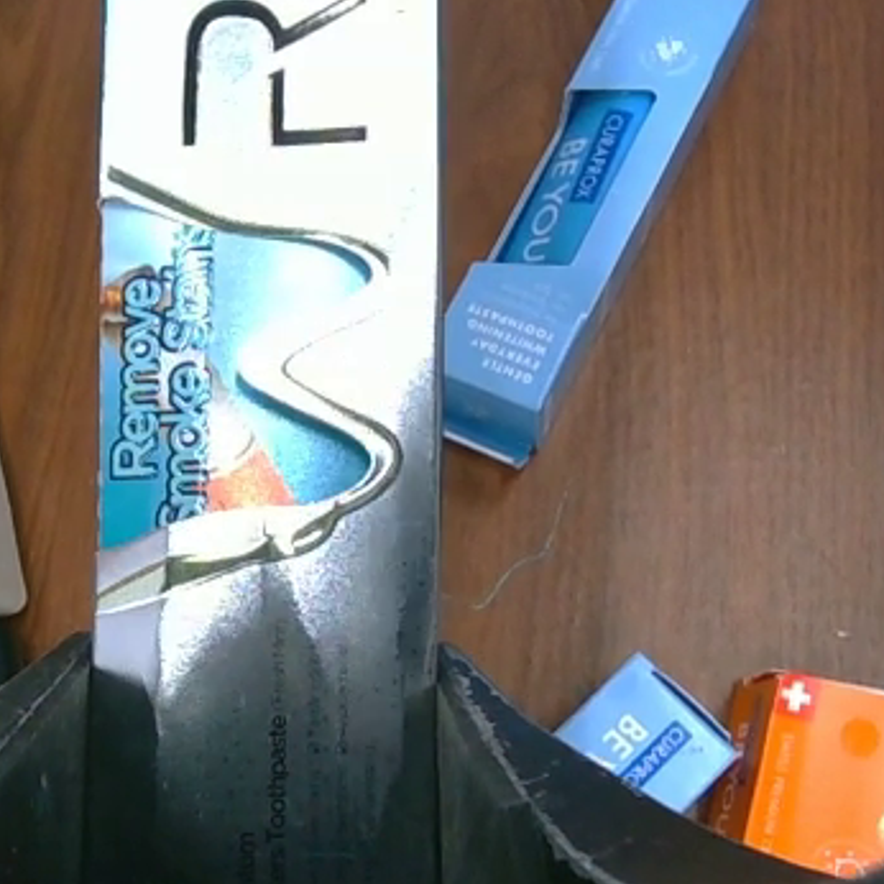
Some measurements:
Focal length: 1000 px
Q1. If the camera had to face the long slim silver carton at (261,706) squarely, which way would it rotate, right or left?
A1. left

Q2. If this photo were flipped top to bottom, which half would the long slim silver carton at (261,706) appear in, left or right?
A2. left

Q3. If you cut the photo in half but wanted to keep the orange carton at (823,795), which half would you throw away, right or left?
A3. left

